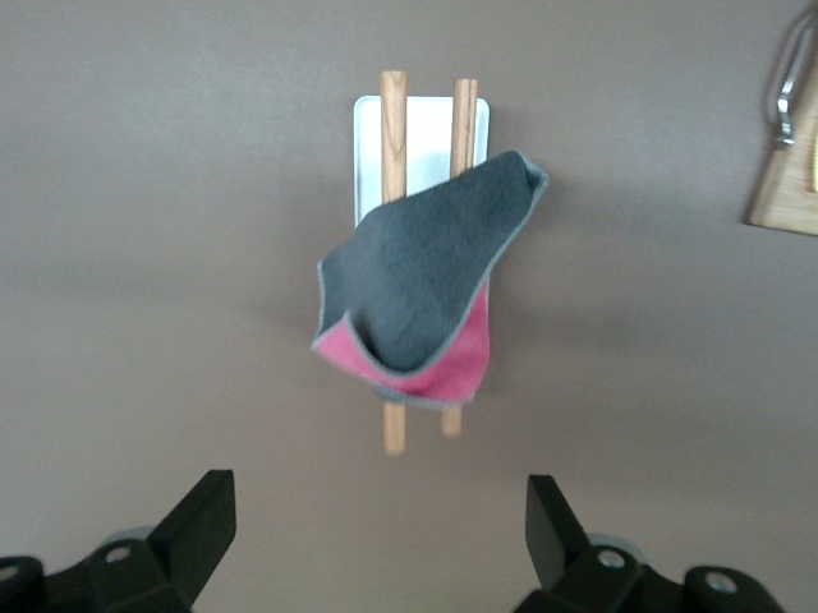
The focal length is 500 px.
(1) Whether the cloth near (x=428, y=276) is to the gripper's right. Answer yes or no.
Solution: Yes
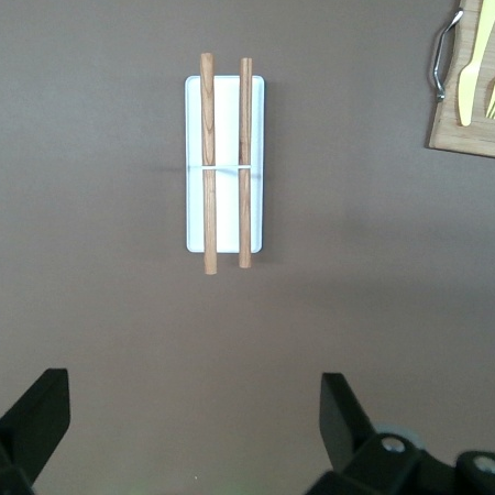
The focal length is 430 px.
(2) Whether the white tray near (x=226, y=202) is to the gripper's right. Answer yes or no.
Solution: Yes
